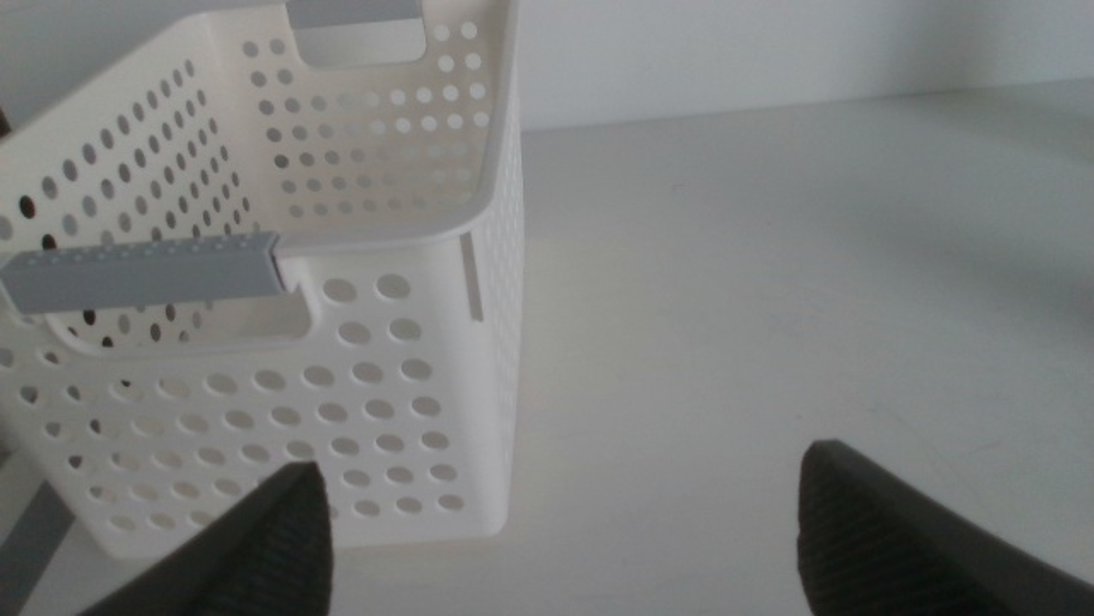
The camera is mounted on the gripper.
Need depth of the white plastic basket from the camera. 48.0 cm
